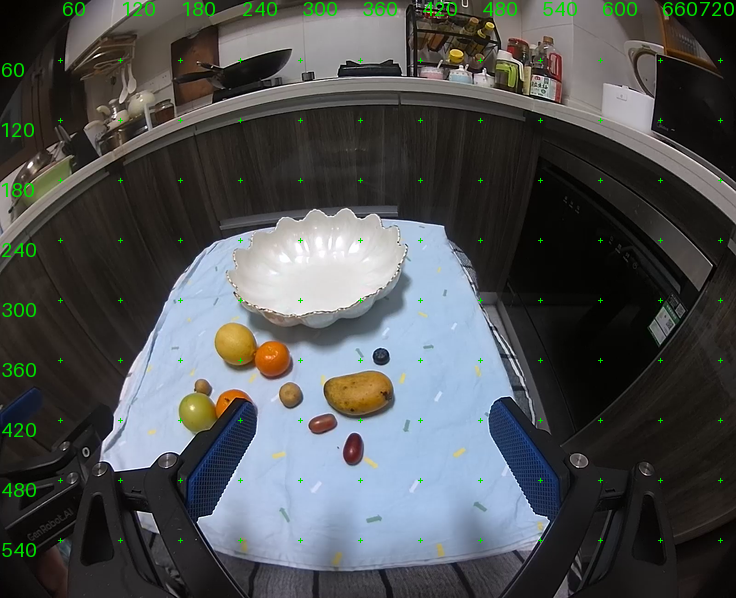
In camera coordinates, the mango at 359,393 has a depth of 0.290m.
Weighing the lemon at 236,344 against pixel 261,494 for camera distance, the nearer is pixel 261,494.
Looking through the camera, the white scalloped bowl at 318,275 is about 0.479m away.
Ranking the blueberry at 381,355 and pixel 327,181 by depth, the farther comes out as pixel 327,181.
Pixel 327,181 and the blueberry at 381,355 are 0.592m apart.
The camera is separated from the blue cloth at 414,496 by 0.235m.
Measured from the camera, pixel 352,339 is 0.383m away.
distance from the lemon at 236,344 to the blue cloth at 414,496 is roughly 0.271m
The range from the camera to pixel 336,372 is 0.348m.
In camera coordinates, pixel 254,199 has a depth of 0.755m.
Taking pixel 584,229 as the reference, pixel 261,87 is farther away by 0.165m.
